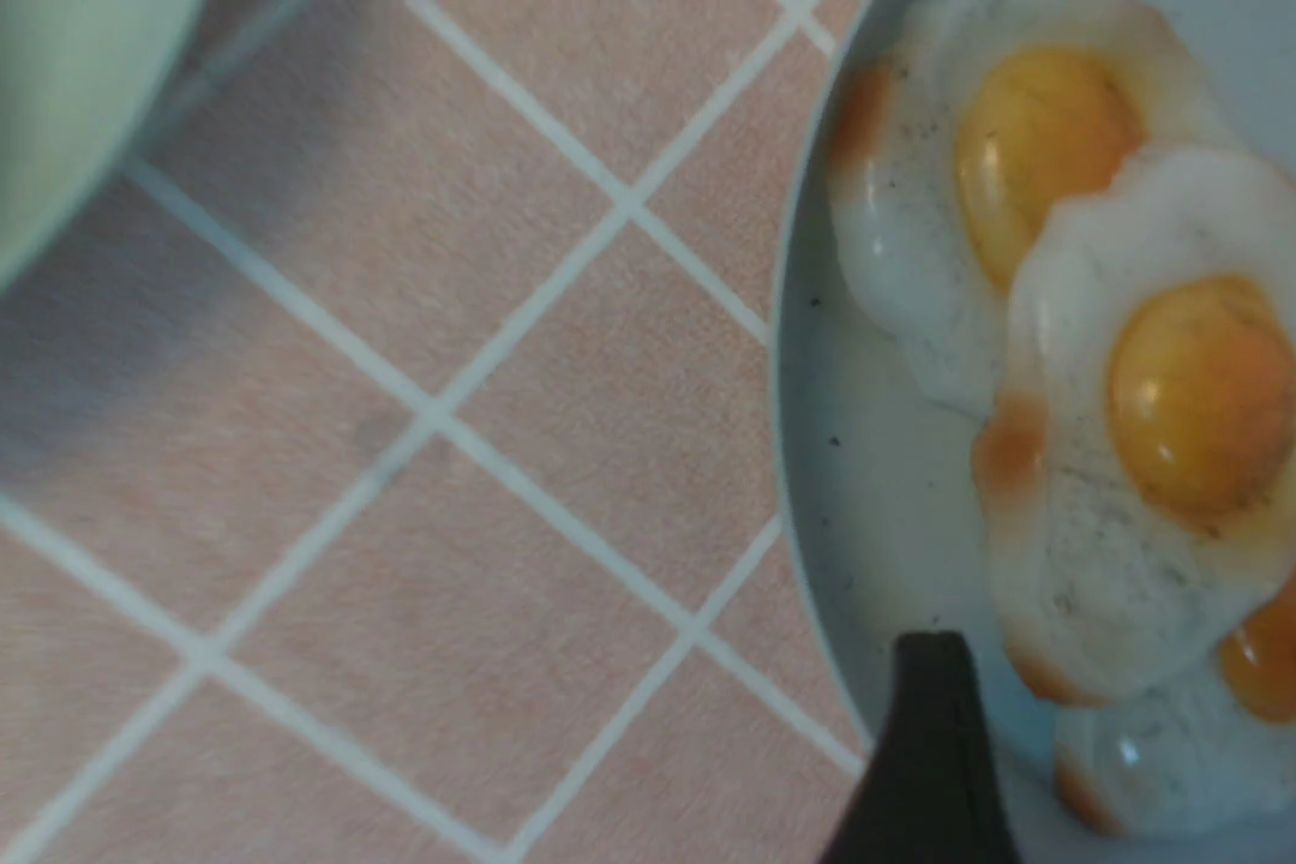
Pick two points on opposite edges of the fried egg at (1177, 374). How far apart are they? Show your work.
Physical size ~ 8.9 cm
Edge pixels: (1109, 701), (1224, 151)
Size in pixels = sqrt((1224 - 1109)**2 + (701 - 151)**2) = 562 px
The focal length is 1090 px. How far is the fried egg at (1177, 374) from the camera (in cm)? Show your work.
Depth = focal length * physical size / size in pixels = 1090 * 8.9 / 562 = 17.3 cm
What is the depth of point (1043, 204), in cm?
16.7
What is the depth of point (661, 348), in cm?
15.3
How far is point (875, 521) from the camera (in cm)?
16.2
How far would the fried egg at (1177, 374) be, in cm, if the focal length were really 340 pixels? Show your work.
Depth = focal length * physical size / size in pixels = 340 * 8.9 / 562 = 5.4 cm
